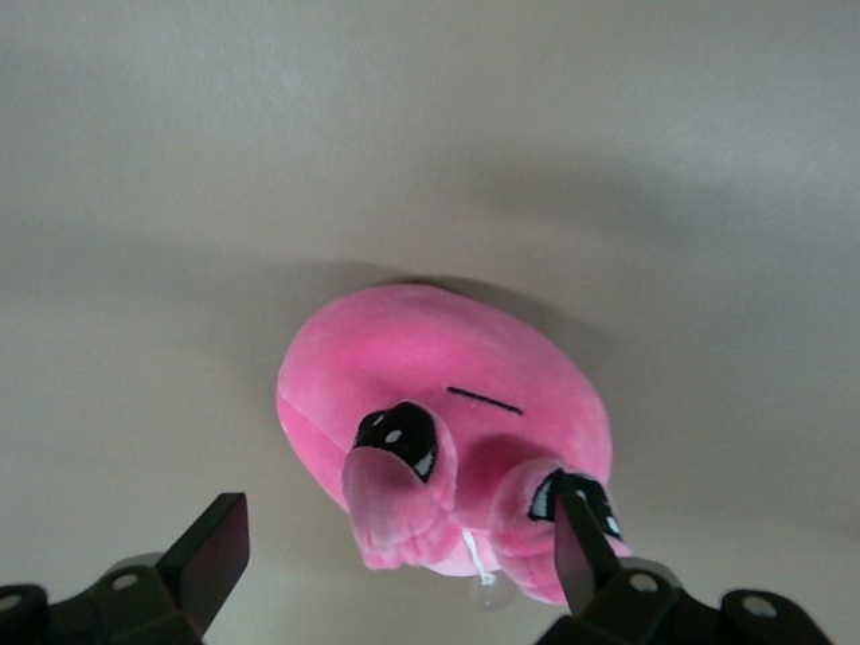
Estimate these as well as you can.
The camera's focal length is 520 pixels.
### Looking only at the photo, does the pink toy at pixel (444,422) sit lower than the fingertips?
No.

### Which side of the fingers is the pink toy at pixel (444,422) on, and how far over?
Something like 1.4cm to the right.

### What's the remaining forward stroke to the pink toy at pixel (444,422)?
I'd say 5.8cm.

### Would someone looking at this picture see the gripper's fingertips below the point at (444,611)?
No.

